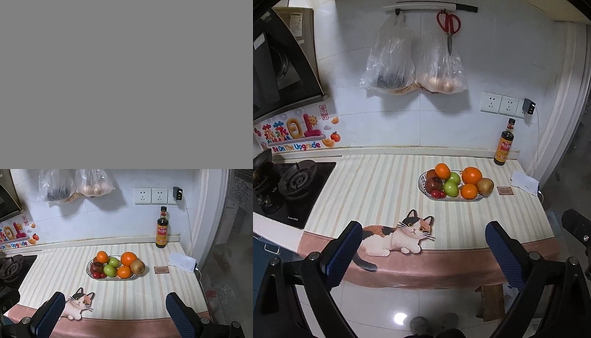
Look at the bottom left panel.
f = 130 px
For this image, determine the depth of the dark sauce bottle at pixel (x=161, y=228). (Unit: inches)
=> approximately 25.6 inches
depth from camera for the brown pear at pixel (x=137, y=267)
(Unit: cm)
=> approximately 53.7 centimetres
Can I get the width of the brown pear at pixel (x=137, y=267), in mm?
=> approximately 65 millimetres
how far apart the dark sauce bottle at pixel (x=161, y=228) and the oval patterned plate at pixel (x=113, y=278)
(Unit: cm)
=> approximately 36.9 centimetres
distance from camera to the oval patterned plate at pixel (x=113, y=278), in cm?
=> approximately 59.3 centimetres
